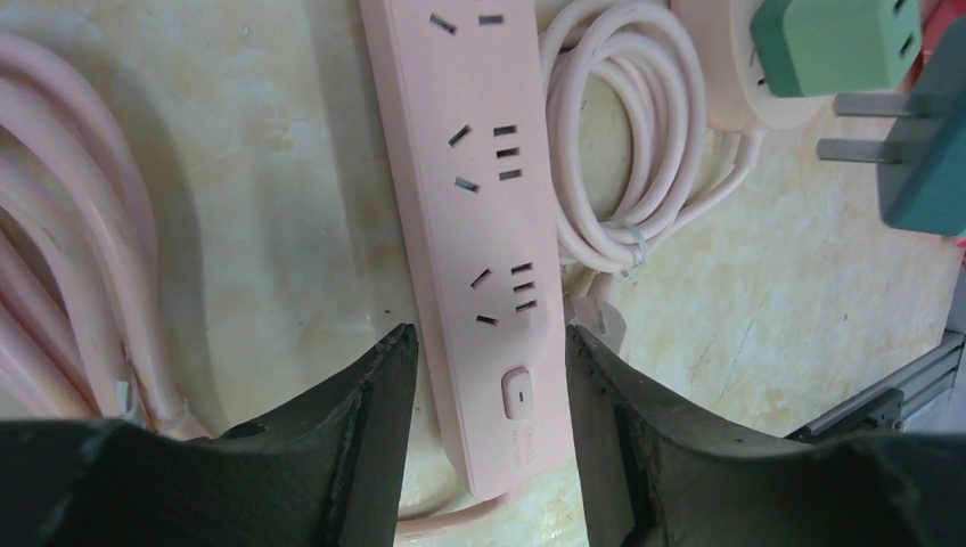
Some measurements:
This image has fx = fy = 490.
the teal USB charger plug seen at <836, 46> less than 10 cm from the end effector fingertips
True or false?
=> False.
How far does the arm still need to advance before the fingertips are even with the socket seen at <453, 56> in cm?
=> 4.5
